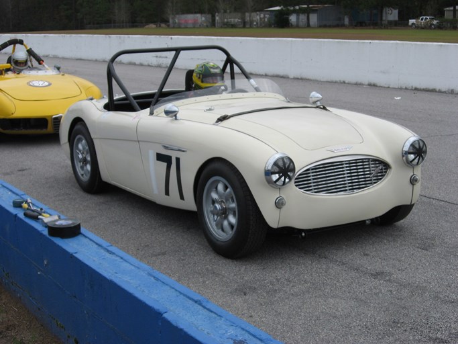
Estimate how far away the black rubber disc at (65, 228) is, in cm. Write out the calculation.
Edge pixels: (47, 230), (80, 227)
Actual size ≈ 17.7 cm
Size in pixels = sqrt((80 - 47)^2 + (230 - 227)^2) = 33 px
Focal length ≈ 670 px
Distance = focal length * actual size / size in pixels = 670 * 17.7 / 33 = 359.4 cm
